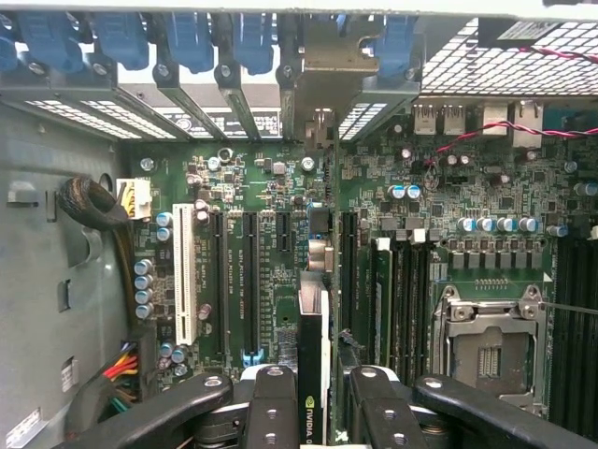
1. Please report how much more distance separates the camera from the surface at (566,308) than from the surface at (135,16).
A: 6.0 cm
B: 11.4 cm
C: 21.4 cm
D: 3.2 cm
B: 11.4 cm
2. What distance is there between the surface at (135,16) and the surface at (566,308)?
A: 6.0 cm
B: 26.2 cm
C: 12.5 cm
B: 26.2 cm
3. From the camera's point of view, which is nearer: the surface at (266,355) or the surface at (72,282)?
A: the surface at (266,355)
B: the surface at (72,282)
B: the surface at (72,282)
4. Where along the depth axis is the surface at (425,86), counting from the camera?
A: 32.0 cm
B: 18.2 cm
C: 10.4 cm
B: 18.2 cm
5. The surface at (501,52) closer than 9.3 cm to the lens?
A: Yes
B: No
B: No
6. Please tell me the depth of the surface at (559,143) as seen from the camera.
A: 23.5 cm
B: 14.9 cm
A: 23.5 cm
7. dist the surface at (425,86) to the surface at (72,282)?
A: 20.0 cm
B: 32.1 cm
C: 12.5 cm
A: 20.0 cm
